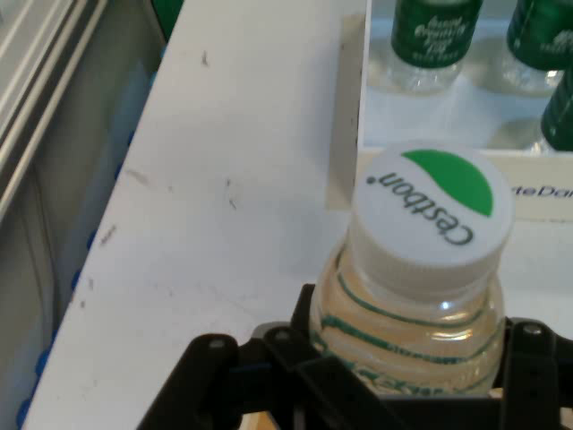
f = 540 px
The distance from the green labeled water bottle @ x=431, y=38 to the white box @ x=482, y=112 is 8.1 cm.
